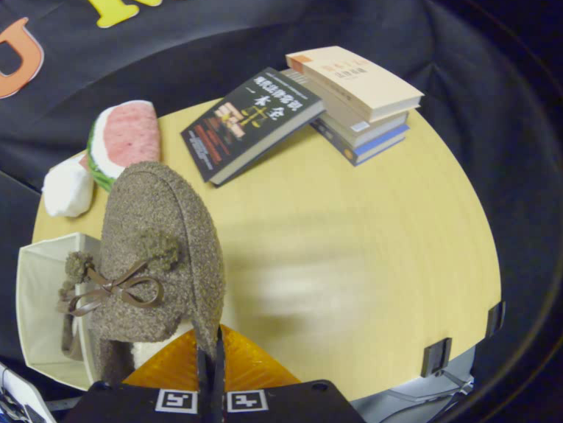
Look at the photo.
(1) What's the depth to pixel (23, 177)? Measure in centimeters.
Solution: 53.9 cm.
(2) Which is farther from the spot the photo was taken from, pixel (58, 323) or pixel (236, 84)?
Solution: Pixel (236, 84).
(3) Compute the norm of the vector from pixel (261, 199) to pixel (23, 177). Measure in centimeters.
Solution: 106.1 cm.
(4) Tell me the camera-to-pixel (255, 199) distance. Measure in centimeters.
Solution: 42.4 cm.
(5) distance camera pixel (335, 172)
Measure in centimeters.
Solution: 44.1 cm.
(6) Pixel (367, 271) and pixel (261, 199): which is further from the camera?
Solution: Pixel (261, 199).
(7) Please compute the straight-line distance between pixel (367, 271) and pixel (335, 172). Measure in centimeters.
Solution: 21.2 cm.
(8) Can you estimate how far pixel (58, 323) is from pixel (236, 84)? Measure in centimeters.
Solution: 85.1 cm.
